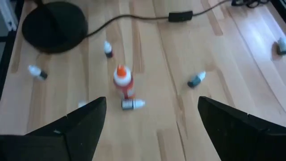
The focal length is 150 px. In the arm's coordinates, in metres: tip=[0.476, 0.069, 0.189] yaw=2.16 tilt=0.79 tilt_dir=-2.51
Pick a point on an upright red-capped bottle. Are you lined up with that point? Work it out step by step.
Upright red-capped bottle: at (122, 81)
Where the gripper would land if lowered straight down: (152, 130)
Error right in the image ≈ -0.047 m
Error up in the image ≈ 0.065 m
Image right, in the arm's axes = (cos(yaw), sin(yaw)) = (cos(2.16), sin(2.16)) = (-0.556, 0.831)
Image up, in the arm's axes = (-sin(yaw), cos(yaw)) = (-0.831, -0.556)
Move = error right · image right + error up · image up = -0.047 · (-0.556, 0.831) + 0.065 · (-0.831, -0.556) = (-0.028, -0.075) m
New position = tip + move = (0.476, 0.069) + (-0.028, -0.075) = (0.448, -0.006) m
Distance to move = √((-0.028)² + (-0.075)²) = 0.080 m
Lined up (within 0.02 m)? 0.080 ≥ 0.02, so no
